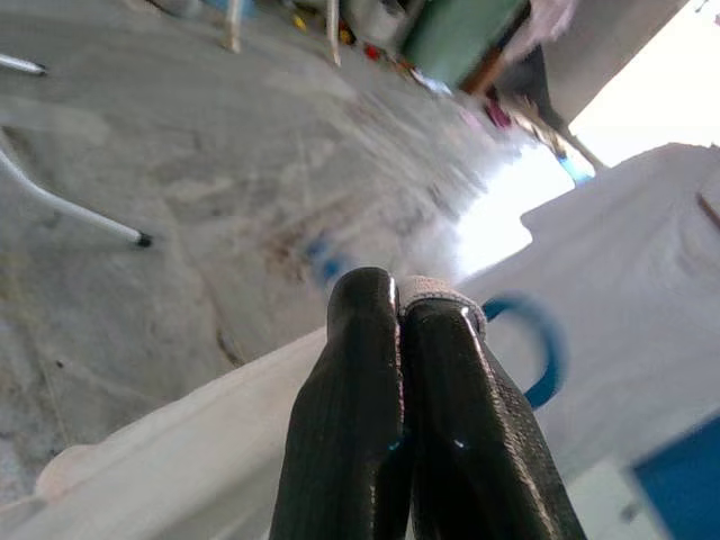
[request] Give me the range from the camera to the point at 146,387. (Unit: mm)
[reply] 795 mm.
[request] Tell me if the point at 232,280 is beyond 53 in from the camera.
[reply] No.
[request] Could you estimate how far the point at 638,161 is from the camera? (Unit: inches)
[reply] 29.6 in.
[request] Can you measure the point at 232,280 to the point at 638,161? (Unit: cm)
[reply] 81.4 cm.
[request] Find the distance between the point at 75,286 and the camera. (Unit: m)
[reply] 0.835 m.
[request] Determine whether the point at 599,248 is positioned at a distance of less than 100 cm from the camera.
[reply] Yes.
